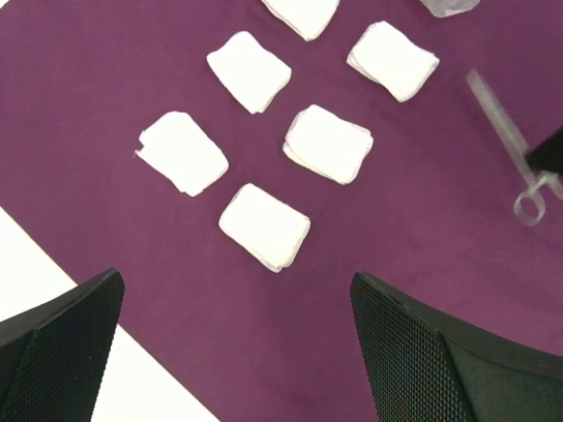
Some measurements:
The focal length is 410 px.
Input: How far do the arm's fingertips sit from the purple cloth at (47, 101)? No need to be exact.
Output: 0.34 m
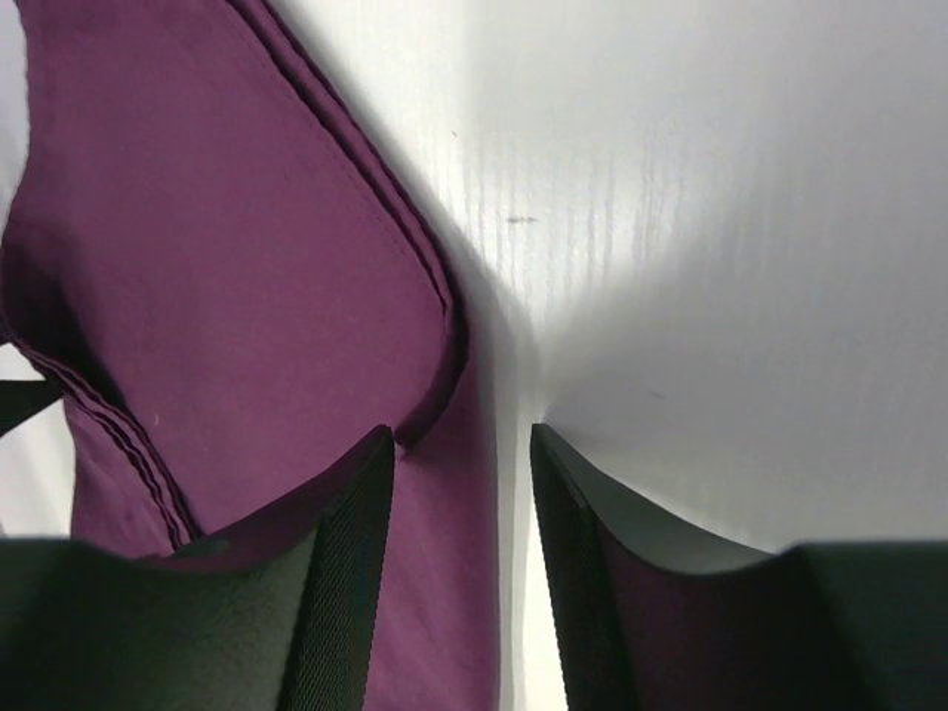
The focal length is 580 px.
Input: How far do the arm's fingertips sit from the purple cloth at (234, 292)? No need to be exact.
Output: 0.10 m
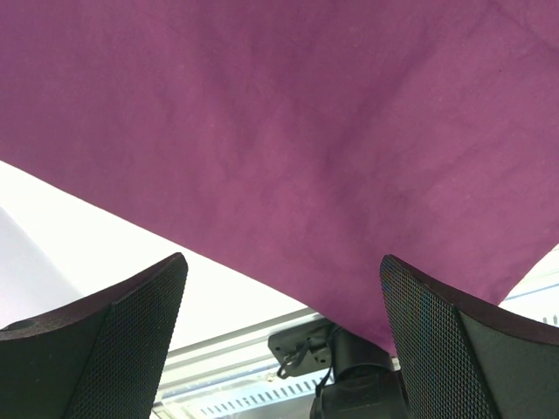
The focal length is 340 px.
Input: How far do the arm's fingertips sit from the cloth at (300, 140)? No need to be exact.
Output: 0.17 m
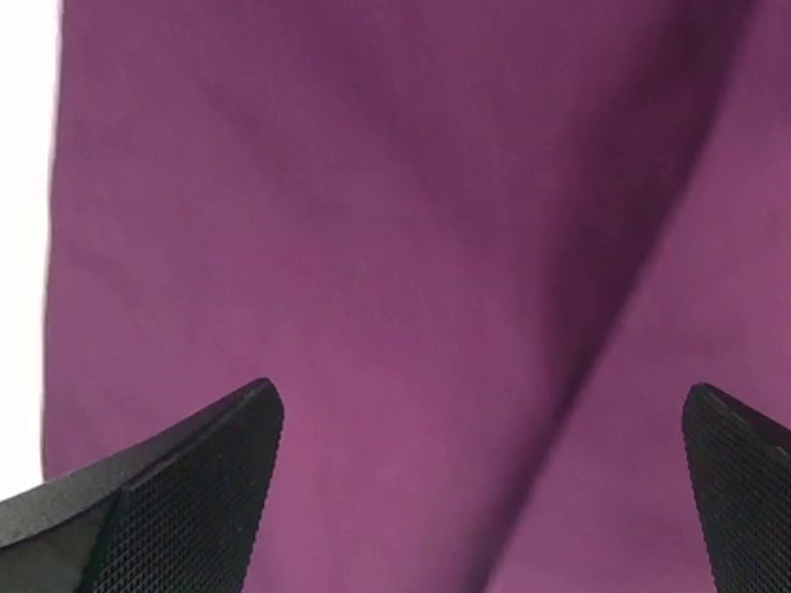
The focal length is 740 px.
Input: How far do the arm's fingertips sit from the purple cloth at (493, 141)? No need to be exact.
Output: 0.11 m
